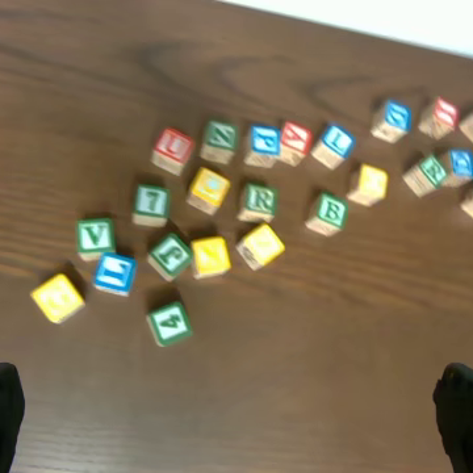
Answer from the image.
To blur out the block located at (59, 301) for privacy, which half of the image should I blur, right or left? left
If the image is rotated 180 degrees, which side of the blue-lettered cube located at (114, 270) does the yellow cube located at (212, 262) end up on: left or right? left
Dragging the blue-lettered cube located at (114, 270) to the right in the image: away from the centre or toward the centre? toward the centre
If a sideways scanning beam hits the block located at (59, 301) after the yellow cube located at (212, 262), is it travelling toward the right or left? left
